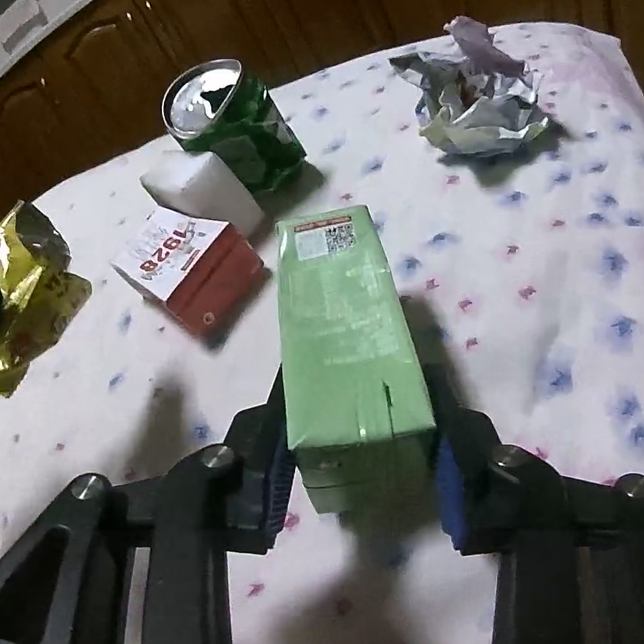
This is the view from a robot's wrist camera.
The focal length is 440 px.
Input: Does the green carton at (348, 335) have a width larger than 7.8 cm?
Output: no
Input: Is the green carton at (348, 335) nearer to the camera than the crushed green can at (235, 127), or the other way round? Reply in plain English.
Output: I'd say the green carton.
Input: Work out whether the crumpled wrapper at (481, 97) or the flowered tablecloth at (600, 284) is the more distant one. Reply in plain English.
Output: The crumpled wrapper is deeper.
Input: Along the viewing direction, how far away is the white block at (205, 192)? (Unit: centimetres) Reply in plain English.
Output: Its depth is about 21.1 cm.
